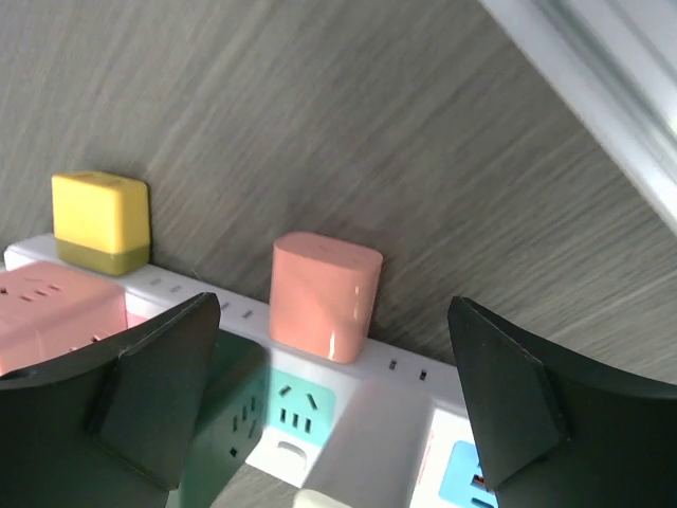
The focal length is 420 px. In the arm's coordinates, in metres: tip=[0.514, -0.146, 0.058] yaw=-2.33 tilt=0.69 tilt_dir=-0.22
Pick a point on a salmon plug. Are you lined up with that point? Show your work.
Salmon plug: at (325, 296)
Going straight down, the gripper lands at: (340, 296)
Offset right in the picture ≈ -0.006 m
Offset up in the picture ≈ -0.001 m
Picture right, in the arm's axes = (cos(yaw), sin(yaw)) = (cos(-2.33), sin(-2.33)) = (-0.688, -0.725)
Picture up, in the arm's axes = (-sin(yaw), cos(yaw)) = (0.725, -0.688)
Move = offset right · picture right + offset up · picture up = -0.006 · (-0.688, -0.725) + (-0.001) · (0.725, -0.688) = (0.003, 0.005) m
Goal = tip + move = (0.514, -0.146) + (0.003, 0.005) = (0.517, -0.141) m
Length of the move = √(0.003² + 0.005²) = 0.006 m
Lined up (within 0.02 m)? 0.006 < 0.02, so yes
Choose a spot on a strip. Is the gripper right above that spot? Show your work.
Strip: at (444, 370)
Going straight down, the gripper lands at: (340, 296)
Offset right in the picture ≈ 0.038 m
Offset up in the picture ≈ -0.036 m
Picture right, in the arm's axes = (cos(yaw), sin(yaw)) = (cos(-2.33), sin(-2.33)) = (-0.688, -0.725)
Picture up, in the arm's axes = (-sin(yaw), cos(yaw)) = (0.725, -0.688)
Move = offset right · picture right + offset up · picture up = 0.038 · (-0.688, -0.725) + (-0.036) · (0.725, -0.688) = (-0.052, -0.003) m
Goal = tip + move = (0.514, -0.146) + (-0.052, -0.003) = (0.462, -0.149) m
Length of the move = √((-0.052)² + (-0.003)²) = 0.052 m
Lined up (within 0.02 m)? 0.052 ≥ 0.02, so no
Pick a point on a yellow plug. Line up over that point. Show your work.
Yellow plug: at (101, 222)
Going straight down, the gripper lands at: (340, 296)
Offset right in the picture ≈ -0.122 m
Offset up in the picture ≈ 0.018 m
Picture right, in the arm's axes = (cos(yaw), sin(yaw)) = (cos(-2.33), sin(-2.33)) = (-0.688, -0.725)
Picture up, in the arm's axes = (-sin(yaw), cos(yaw)) = (0.725, -0.688)
Move = offset right · picture right + offset up · picture up = -0.122 · (-0.688, -0.725) + 0.018 · (0.725, -0.688) = (0.097, 0.076) m
Goal = tip + move = (0.514, -0.146) + (0.097, 0.076) = (0.611, -0.070) m
Length of the move = √(0.097² + 0.076²) = 0.123 m
Lined up before moving (within 0.02 m)? 0.123 ≥ 0.02, so no
